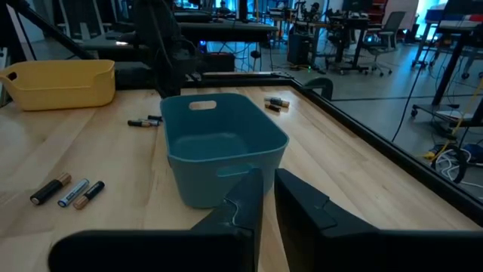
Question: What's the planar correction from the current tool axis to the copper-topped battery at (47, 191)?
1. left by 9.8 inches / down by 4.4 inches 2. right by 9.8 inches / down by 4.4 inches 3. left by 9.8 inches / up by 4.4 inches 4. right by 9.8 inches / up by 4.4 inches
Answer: 1

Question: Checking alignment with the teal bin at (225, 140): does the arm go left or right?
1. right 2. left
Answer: 2

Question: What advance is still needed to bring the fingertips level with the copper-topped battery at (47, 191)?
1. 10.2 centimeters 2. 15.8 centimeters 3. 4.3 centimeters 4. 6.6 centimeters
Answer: 2

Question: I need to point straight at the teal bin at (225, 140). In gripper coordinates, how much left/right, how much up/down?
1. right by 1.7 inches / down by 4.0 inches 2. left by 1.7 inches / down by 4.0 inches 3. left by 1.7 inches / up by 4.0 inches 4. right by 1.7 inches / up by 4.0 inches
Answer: 2

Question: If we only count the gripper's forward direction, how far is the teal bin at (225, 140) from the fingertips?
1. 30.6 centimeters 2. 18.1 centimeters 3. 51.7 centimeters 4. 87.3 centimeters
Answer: 1

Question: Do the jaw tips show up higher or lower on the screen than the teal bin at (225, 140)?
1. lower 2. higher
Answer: 1

